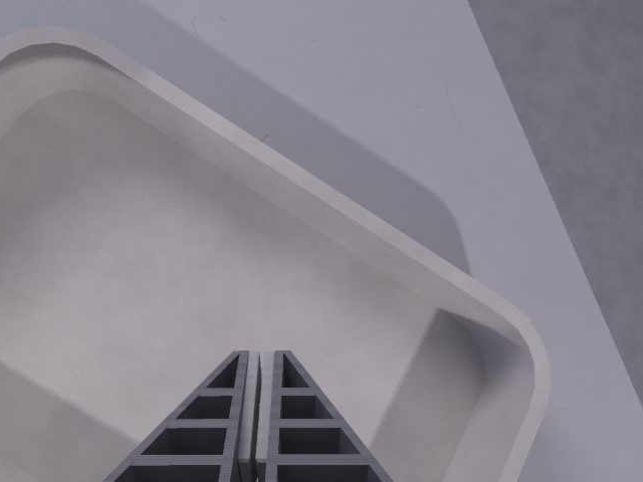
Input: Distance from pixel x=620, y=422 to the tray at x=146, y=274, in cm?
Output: 24.6
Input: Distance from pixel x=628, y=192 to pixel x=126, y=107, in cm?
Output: 132.7
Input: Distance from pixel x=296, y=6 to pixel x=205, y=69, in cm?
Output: 6.2
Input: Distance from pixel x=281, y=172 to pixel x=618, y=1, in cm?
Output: 154.0
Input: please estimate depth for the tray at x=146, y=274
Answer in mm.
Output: 227
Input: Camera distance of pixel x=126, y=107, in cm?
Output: 23.7
